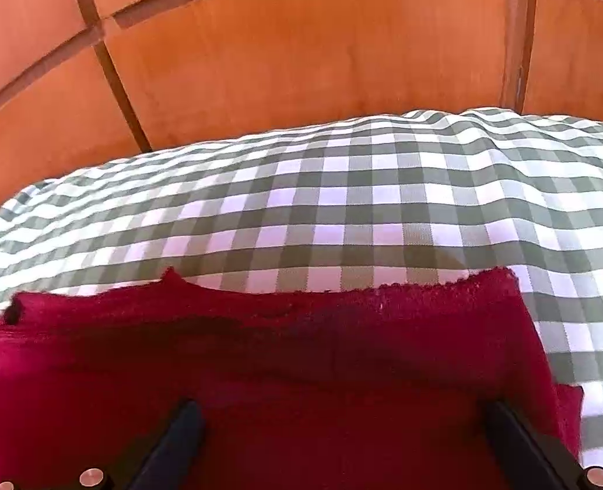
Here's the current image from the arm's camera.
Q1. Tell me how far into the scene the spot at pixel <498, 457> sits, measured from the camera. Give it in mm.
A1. 83 mm

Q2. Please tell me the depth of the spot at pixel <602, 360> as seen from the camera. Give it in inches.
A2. 4.2 in

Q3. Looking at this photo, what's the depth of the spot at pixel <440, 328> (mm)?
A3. 112 mm

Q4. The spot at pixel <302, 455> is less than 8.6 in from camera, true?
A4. Yes

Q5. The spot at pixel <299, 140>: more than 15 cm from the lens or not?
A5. Yes

